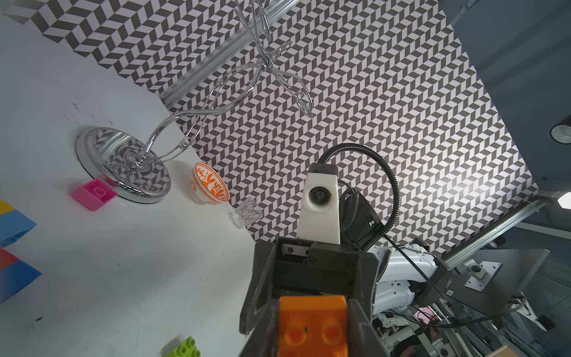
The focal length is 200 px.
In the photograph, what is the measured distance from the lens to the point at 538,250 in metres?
0.533

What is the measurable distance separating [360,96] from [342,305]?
0.727m

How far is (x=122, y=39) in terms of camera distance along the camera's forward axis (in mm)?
480

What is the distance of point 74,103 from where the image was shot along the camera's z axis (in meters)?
0.359

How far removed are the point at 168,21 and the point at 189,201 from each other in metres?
0.443

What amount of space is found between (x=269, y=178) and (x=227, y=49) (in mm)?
451

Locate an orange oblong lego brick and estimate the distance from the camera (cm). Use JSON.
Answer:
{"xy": [311, 311], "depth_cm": 7.9}

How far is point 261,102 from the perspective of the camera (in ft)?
2.386

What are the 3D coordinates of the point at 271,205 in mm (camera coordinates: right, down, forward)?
(-118, 49, 753)

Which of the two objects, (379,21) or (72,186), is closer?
(72,186)

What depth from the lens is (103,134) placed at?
0.347 metres

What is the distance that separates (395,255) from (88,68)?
0.757 meters

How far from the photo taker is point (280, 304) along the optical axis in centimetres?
8.3

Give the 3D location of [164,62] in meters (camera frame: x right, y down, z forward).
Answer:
(-0.416, -0.365, 0.599)

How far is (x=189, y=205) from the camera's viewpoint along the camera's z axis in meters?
0.482

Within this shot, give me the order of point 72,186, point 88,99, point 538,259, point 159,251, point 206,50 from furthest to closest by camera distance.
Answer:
point 206,50 > point 538,259 > point 88,99 > point 159,251 > point 72,186

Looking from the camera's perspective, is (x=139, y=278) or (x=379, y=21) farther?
(x=379, y=21)

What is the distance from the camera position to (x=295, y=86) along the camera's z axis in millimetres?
689
